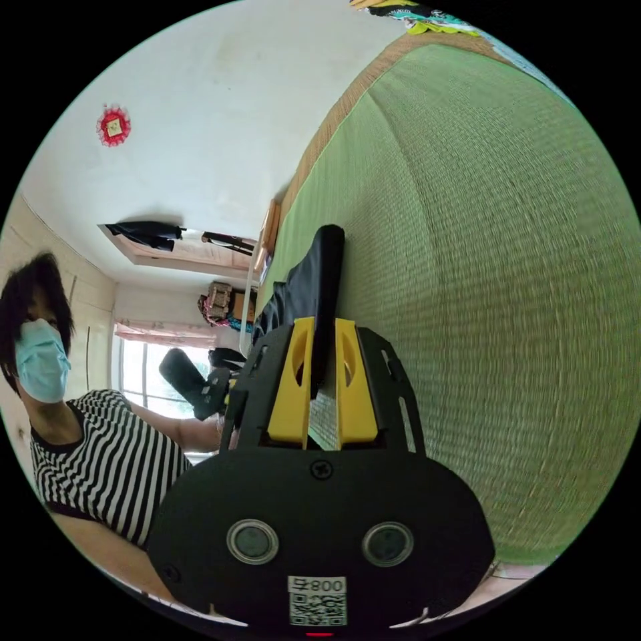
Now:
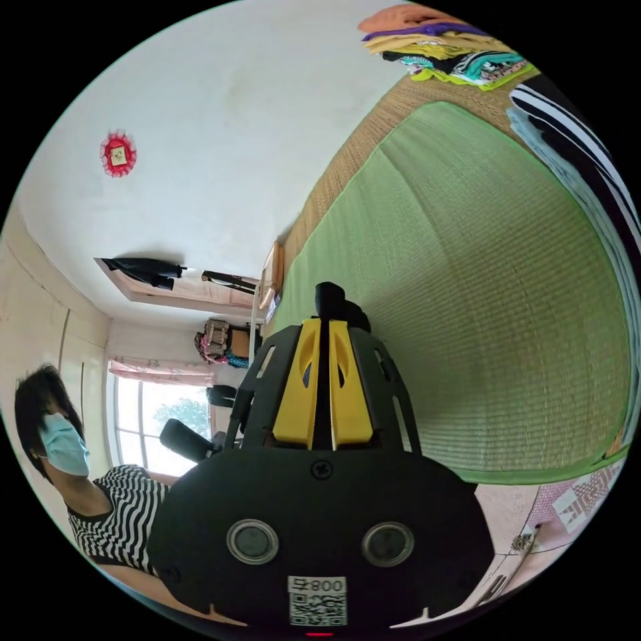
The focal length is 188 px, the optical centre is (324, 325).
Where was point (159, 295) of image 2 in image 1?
[164, 258]
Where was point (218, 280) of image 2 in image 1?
[217, 241]
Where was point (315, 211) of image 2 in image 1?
[307, 166]
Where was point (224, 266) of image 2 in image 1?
[223, 227]
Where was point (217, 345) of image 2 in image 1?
[219, 308]
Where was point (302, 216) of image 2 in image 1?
[297, 173]
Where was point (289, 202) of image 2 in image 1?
[284, 159]
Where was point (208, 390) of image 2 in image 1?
[210, 352]
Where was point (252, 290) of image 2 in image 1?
[251, 251]
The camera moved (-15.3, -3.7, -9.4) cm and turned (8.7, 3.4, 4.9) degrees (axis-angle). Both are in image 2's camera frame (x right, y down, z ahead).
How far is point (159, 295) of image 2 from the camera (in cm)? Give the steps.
Same point in image 1: (164, 258)
Lens distortion: too large to triangulate
Depth: about 250.0 cm
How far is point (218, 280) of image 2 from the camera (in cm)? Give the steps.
Same point in image 1: (217, 241)
Lens distortion: too large to triangulate
Depth: about 198.7 cm
